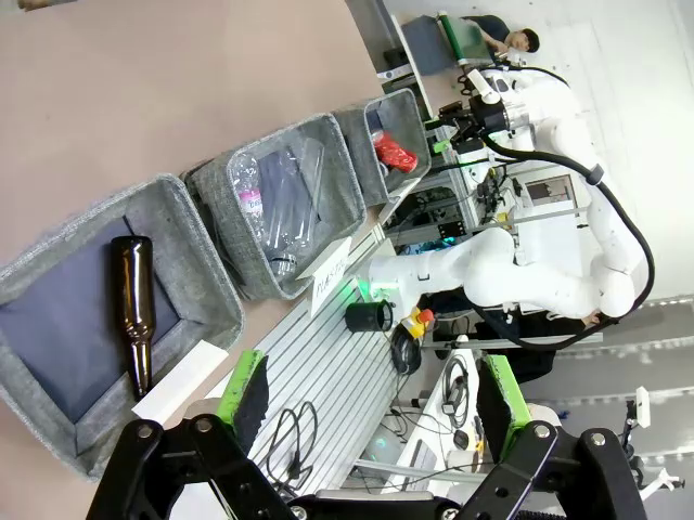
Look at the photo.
How far away from the viewer does the brown bottle at 135,308 sit (cm)?
Answer: 40.7
How far away from the viewer does pixel 360,304 sit (cm)?
Answer: 103.8
How far away from the viewer does pixel 382,34 sit (cm)?
Answer: 313.4
How far away from the viewer does pixel 216,323 sit (cm)?
Answer: 50.0
How far away from the viewer does pixel 580,361 sit (cm)?
Answer: 307.2
